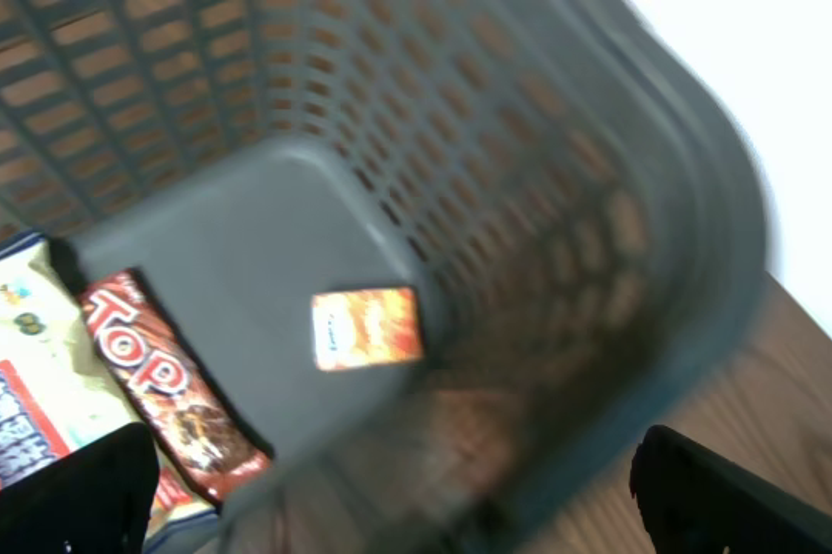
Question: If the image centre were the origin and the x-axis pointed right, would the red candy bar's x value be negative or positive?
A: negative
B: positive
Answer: A

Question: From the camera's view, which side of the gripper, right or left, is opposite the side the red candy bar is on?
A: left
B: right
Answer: B

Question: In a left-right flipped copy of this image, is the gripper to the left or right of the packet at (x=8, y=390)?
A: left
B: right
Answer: A

